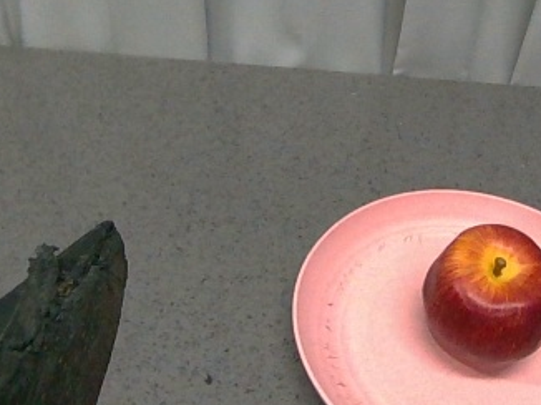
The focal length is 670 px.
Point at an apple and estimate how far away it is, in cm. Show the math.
Position in the image: (490, 287)
Endpoints: (442, 347), (540, 249)
Span in pixels = √((540 - 442)² + (347 - 249)²) = 139 px
Physical span ≈ 8.2 cm
Depth = focal length × physical span / span in pixels = 670 × 8.2 / 139 = 39.5 cm
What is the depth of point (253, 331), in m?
0.430
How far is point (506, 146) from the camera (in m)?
0.619
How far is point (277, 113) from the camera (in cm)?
64.4
